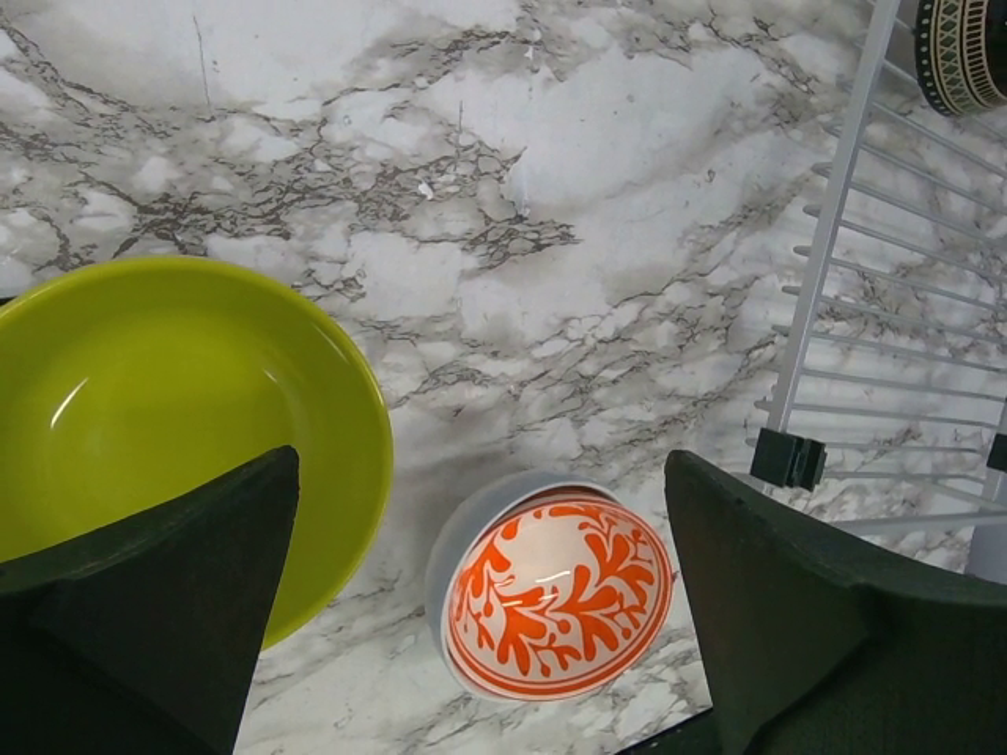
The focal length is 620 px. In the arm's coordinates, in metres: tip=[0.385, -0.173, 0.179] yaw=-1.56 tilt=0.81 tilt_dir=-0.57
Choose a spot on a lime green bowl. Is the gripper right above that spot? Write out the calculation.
Lime green bowl: at (154, 373)
Going straight down, the gripper lands at: (320, 358)
Gap right in the picture ≈ -0.067 m
Gap up in the picture ≈ 0.013 m (measured in the arm's xy plane; from this camera angle, the point appears below the landing spot)
Picture right, in the arm's axes = (cos(yaw), sin(yaw)) = (cos(-1.56), sin(-1.56)) = (0.011, -1.000)
Picture up, in the arm's axes = (-sin(yaw), cos(yaw)) = (1.000, 0.011)
Move = gap right × picture right + gap up × picture up = -0.067 × (0.011, -1.000) + 0.013 × (1.000, 0.011) = (0.012, 0.067) m
Goal = tip + move = (0.385, -0.173) + (0.012, 0.067) = (0.397, -0.106) m
Length of the move = √(0.012² + 0.067²) = 0.068 m
Lined up (within 0.02 m)? 0.068 ≥ 0.02, so no
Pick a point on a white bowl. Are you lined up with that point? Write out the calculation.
White bowl: at (491, 502)
Going straight down, the gripper lands at: (320, 358)
Gap right in the picture ≈ 0.062 m
Gap up in the picture ≈ -0.066 m
Picture right, in the arm's axes = (cos(yaw), sin(yaw)) = (cos(-1.56), sin(-1.56)) = (0.011, -1.000)
Picture up, in the arm's axes = (-sin(yaw), cos(yaw)) = (1.000, 0.011)
Move = gap right × picture right + gap up × picture up = 0.062 × (0.011, -1.000) + (-0.066) × (1.000, 0.011) = (-0.065, -0.063) m
Goal = tip + move = (0.385, -0.173) + (-0.065, -0.063) = (0.320, -0.236) m
Length of the move = √((-0.065)² + (-0.063)²) = 0.091 m
Lined up (within 0.02 m)? 0.091 ≥ 0.02, so no
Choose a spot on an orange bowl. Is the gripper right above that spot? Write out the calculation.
Orange bowl: at (560, 596)
Going straight down, the gripper lands at: (320, 358)
Gap right in the picture ≈ 0.114 m
Gap up in the picture ≈ -0.141 m
Picture right, in the arm's axes = (cos(yaw), sin(yaw)) = (cos(-1.56), sin(-1.56)) = (0.011, -1.000)
Picture up, in the arm's axes = (-sin(yaw), cos(yaw)) = (1.000, 0.011)
Move = gap right × picture right + gap up × picture up = 0.114 × (0.011, -1.000) + (-0.141) × (1.000, 0.011) = (-0.140, -0.116) m
Goal = tip + move = (0.385, -0.173) + (-0.140, -0.116) = (0.245, -0.289) m
Length of the move = √((-0.140)² + (-0.116)²) = 0.182 m
Lined up (within 0.02 m)? 0.182 ≥ 0.02, so no
